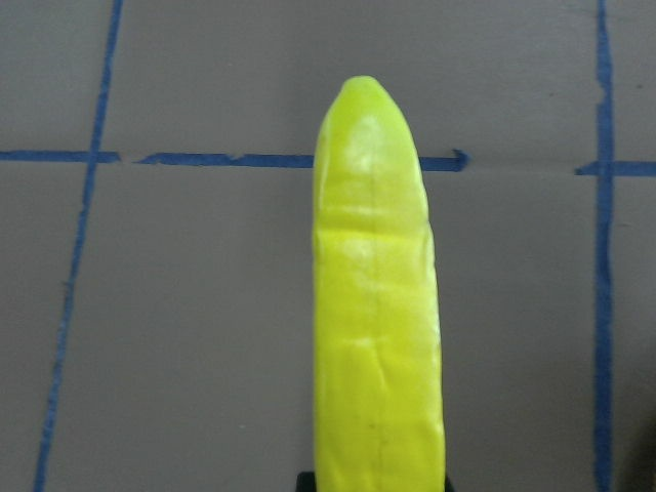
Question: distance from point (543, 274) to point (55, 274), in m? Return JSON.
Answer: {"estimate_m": 0.382}

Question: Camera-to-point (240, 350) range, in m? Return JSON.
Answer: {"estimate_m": 0.352}

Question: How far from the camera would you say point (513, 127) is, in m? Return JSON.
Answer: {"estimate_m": 0.331}

